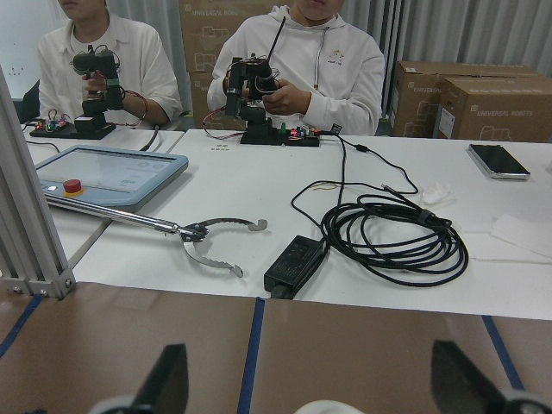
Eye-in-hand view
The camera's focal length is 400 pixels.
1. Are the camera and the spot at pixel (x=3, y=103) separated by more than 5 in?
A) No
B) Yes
B
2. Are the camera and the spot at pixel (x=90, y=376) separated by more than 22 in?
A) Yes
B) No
B
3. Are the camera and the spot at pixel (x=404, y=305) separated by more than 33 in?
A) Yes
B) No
B
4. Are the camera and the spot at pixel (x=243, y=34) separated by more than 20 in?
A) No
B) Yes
B
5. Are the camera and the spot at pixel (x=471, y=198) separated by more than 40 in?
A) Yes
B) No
B
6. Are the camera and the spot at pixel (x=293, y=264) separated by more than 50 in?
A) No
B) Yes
A
